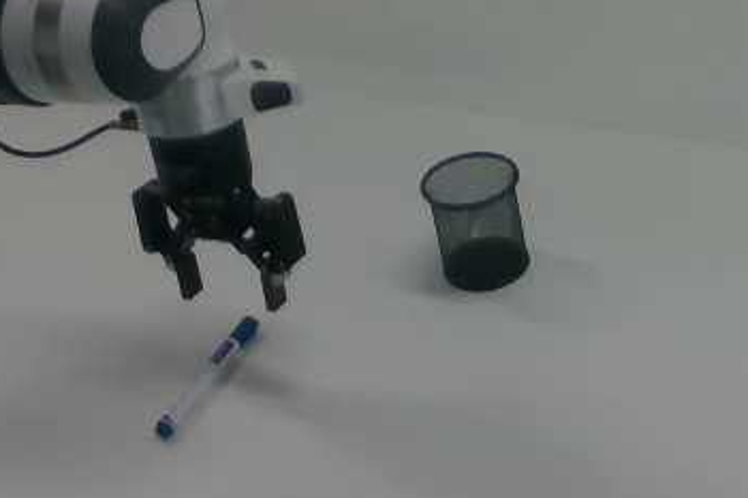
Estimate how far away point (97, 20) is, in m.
0.869
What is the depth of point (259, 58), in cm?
105.5
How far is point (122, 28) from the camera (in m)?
0.876
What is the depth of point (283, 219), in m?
1.049
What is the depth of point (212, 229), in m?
1.071
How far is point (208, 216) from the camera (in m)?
1.055
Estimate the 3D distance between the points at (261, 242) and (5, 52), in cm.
27.2
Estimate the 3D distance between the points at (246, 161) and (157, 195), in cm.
9.5
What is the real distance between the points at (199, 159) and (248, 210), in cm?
6.2
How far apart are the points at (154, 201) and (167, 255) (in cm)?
4.7
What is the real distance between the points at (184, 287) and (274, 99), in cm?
20.4
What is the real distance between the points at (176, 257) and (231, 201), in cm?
9.3
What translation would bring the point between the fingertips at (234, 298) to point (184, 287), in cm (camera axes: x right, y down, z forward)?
-4.3, -0.9, 0.3
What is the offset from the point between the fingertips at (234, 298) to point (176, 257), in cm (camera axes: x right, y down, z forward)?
-4.6, -3.6, -1.3
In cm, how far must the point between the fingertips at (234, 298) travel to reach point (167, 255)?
6.6
